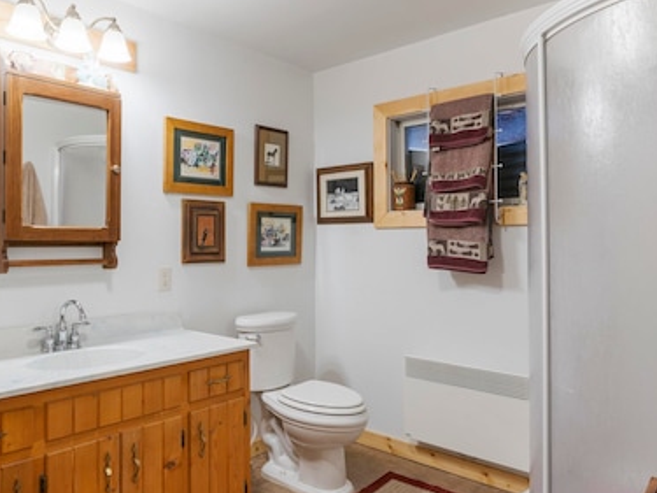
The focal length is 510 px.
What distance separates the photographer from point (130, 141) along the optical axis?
231 centimetres

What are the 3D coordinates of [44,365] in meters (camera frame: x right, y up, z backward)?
(-1.09, -0.46, -1.85)

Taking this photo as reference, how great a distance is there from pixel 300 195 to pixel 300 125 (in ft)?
1.48

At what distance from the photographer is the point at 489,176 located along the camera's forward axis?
2508 mm

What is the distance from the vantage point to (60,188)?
202cm

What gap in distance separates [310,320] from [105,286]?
56.5 inches

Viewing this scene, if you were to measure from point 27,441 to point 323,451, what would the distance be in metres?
1.37

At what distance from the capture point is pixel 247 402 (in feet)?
7.04

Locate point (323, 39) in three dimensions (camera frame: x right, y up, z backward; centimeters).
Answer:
(-4, 114, -283)

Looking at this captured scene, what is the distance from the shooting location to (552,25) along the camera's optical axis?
1.75 m

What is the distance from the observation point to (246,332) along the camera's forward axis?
2.67m

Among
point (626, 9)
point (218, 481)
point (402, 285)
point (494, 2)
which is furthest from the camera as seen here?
point (402, 285)

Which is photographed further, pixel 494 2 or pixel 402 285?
pixel 402 285

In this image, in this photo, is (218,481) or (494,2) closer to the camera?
(218,481)

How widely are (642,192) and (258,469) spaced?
2.20 meters

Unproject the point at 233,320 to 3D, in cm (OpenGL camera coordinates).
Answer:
(-53, -41, -279)

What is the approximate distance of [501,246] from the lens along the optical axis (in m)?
2.59

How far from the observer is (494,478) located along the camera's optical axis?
2596 mm

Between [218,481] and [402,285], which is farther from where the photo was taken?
[402,285]

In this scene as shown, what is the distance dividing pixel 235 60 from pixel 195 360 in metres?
1.73

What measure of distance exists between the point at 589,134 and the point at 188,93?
1.84 meters

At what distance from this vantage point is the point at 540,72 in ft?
5.93

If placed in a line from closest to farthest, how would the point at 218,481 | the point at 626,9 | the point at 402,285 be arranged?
the point at 626,9, the point at 218,481, the point at 402,285
